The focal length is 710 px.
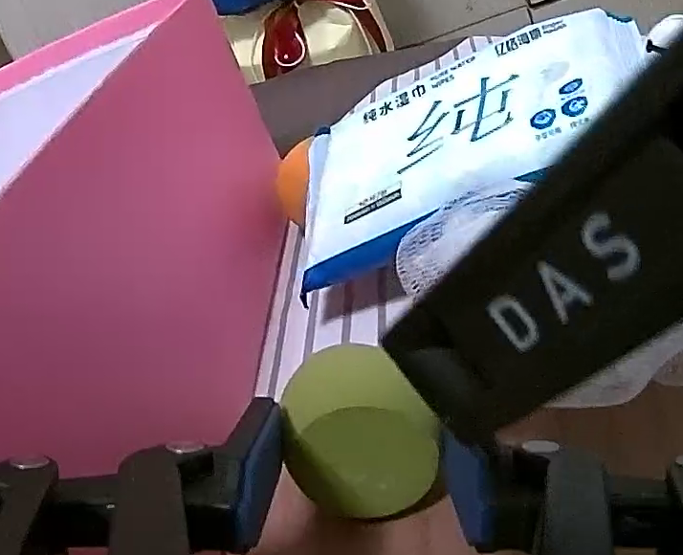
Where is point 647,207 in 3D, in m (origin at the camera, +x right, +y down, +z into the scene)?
(0.026, -0.006, 0.056)

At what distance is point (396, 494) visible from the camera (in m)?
0.16

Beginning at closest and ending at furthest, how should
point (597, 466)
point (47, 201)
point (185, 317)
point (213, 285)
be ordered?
point (597, 466) → point (47, 201) → point (185, 317) → point (213, 285)

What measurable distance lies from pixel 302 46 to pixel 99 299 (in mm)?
622

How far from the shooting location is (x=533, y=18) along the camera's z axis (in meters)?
0.95

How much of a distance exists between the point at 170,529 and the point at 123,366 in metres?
0.08

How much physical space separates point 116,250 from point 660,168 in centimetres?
14.0

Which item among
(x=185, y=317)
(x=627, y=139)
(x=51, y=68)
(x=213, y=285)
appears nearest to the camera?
(x=627, y=139)

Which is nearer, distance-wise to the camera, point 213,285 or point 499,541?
point 499,541

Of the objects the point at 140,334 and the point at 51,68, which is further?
the point at 51,68

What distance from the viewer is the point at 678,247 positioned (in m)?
0.06

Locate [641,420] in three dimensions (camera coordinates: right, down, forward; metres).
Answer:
(0.075, 0.036, 0.166)

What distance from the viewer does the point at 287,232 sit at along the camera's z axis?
0.31 m

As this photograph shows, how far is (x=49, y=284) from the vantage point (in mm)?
138

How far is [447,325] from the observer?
75 millimetres

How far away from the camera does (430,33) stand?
3.096ft

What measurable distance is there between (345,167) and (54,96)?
6.56 inches

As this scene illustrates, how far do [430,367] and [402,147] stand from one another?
15.7 centimetres

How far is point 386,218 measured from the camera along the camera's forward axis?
8.38 inches

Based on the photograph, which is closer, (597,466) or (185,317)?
(597,466)

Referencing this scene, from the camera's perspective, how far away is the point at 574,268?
0.06 metres

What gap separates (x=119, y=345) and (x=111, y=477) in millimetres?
63

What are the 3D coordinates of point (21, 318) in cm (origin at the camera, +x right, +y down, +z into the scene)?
(-6.1, 0.8, 12.7)
